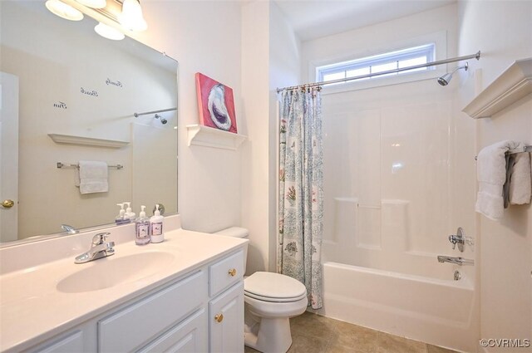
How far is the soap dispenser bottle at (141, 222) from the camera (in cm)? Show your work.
Edges: (142, 205), (142, 245)
True size ≈ 20.2 cm
Apparent size = 245 − 205 = 40 px
Focal length ≈ 230 px
Distance from the camera = focal length × true size / apparent size = 230 × 20.2 / 40 = 116.2 cm
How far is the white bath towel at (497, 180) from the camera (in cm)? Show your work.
Edges: (509, 140), (484, 216)
True size ≈ 36.5 cm
Apparent size = √((509 − 484)² + (216 − 140)²) = 80 px
Distance from the camera = focal length × true size / apparent size = 230 × 36.5 / 80 = 104.9 cm
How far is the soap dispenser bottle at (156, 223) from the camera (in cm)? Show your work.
Edges: (156, 204), (157, 243)
True size ≈ 20.2 cm
Apparent size = √((157 − 156)² + (243 − 204)²) = 39 px
Distance from the camera = focal length × true size / apparent size = 230 × 20.2 / 39 = 119.1 cm
